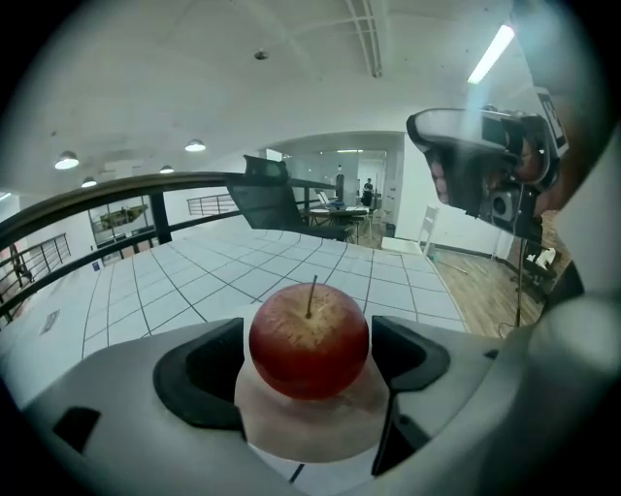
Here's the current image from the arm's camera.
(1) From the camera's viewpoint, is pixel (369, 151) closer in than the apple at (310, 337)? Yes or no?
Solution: No
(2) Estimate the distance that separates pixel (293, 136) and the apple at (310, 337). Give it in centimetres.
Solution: 348.9cm
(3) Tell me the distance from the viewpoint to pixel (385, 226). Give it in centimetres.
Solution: 295.1cm
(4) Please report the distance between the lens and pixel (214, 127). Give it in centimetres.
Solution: 310.1cm
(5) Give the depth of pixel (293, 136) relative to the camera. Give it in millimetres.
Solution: 2631mm
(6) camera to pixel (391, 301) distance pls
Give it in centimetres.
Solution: 18.9cm
